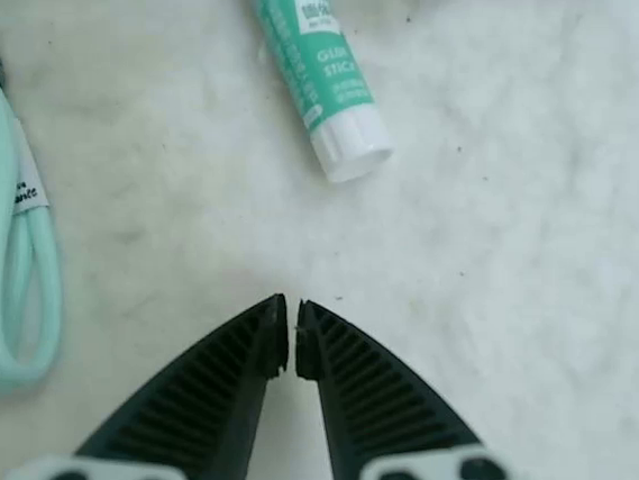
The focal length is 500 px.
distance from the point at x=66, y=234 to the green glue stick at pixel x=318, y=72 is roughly 9.4 cm
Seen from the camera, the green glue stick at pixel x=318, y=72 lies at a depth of 15.0 cm.
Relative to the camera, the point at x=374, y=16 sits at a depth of 16.3 cm.
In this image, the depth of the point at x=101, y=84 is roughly 17.0 cm.
